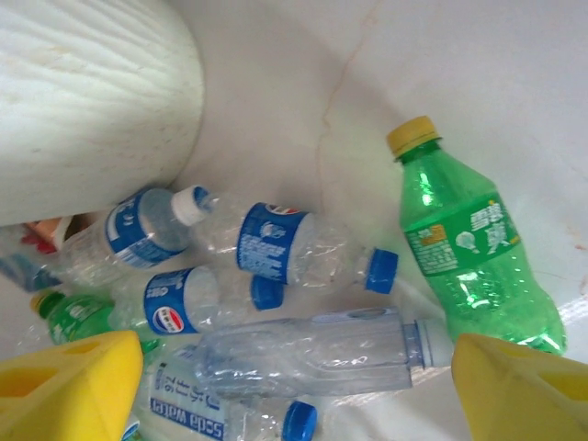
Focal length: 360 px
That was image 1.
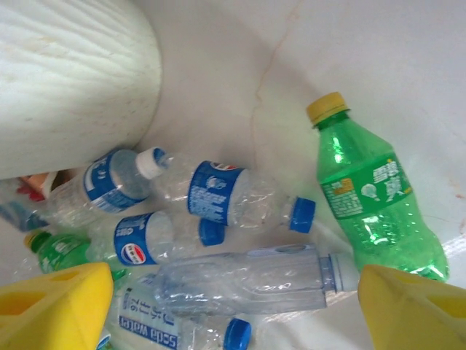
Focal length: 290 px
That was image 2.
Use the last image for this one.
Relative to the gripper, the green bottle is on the right.
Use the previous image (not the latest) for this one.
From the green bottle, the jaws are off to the left as seen in the photo.
